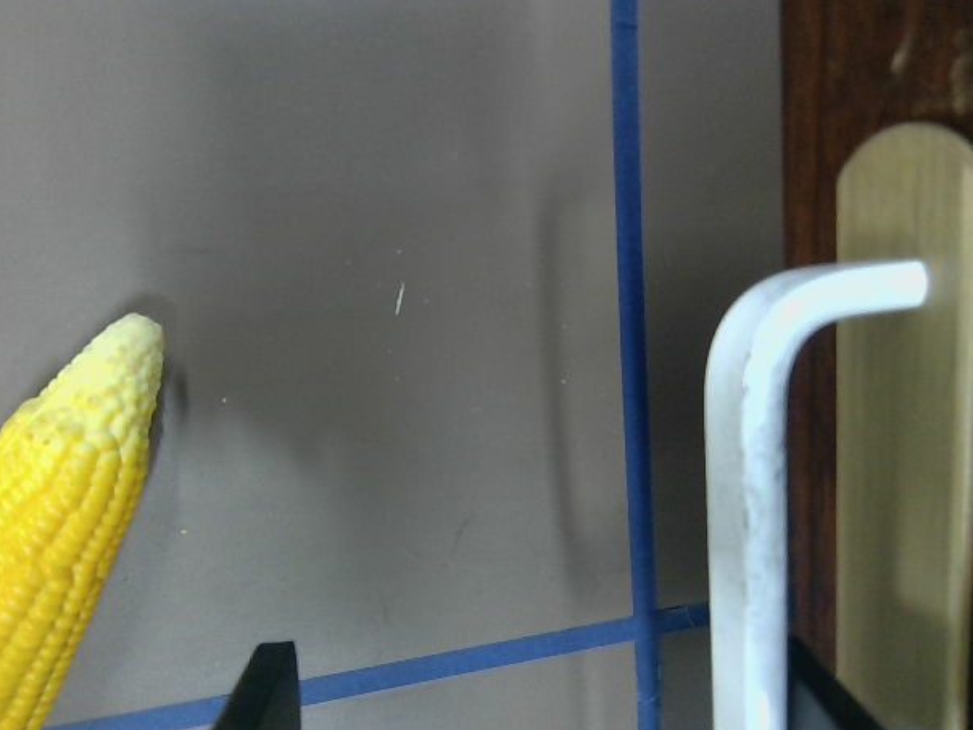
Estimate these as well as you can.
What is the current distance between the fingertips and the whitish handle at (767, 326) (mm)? 86 mm
